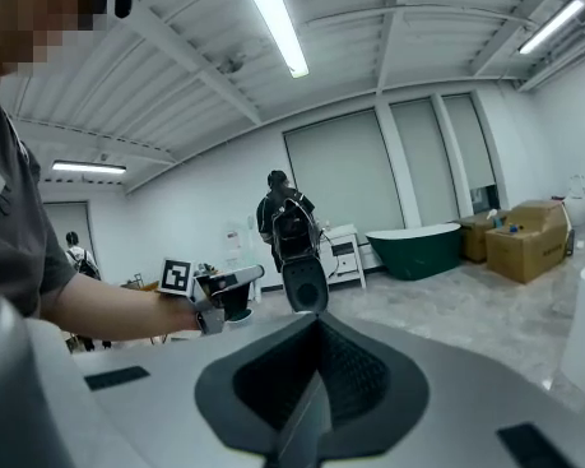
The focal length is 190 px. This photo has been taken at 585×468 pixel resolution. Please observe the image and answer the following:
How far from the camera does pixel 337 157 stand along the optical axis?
282.9 centimetres

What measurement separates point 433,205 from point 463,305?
1.760 metres

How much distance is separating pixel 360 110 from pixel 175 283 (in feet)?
10.881

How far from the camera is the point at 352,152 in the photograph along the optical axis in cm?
275.4

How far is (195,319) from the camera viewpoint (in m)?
0.332

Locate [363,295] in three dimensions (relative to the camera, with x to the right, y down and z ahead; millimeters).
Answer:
(855, 760, 2200)

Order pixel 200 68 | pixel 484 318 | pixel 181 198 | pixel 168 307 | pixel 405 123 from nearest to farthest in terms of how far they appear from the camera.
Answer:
pixel 168 307
pixel 484 318
pixel 200 68
pixel 405 123
pixel 181 198

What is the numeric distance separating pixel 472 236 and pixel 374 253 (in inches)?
53.83

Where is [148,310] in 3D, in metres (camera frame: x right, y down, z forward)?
(-0.254, 0.135, 0.293)

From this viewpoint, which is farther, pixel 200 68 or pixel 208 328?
pixel 200 68

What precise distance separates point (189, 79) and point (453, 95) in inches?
154.68

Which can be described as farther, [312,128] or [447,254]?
[312,128]

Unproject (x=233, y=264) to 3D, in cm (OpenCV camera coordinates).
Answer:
(-94.9, 49.7, 308.5)

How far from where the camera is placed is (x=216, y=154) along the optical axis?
128.97 inches

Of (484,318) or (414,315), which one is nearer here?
(484,318)

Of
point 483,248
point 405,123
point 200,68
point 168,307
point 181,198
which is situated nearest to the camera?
point 168,307

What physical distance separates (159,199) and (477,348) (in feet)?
17.049

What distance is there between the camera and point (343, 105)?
257.3 cm

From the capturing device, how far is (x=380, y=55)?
161.7cm

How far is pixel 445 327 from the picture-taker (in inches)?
45.62

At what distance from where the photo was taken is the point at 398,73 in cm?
201.8

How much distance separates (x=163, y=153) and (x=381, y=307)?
411.5 cm

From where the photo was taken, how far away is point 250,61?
1.638 meters
